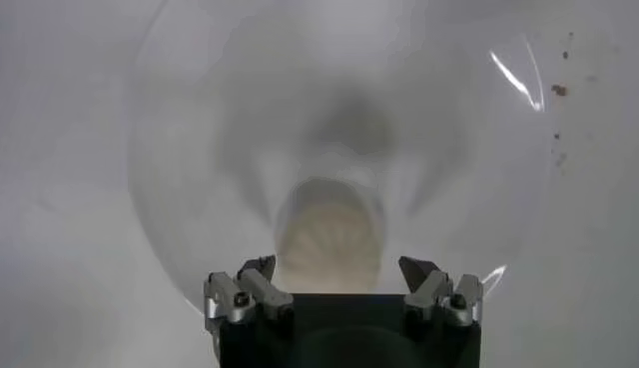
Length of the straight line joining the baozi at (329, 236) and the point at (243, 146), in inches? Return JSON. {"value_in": 3.8}
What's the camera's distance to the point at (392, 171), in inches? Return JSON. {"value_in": 10.4}
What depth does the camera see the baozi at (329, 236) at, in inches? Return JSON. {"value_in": 10.2}
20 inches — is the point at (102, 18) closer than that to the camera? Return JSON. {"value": true}
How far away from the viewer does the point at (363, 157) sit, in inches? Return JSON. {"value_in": 10.2}
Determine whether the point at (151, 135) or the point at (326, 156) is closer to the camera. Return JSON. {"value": "point at (151, 135)"}
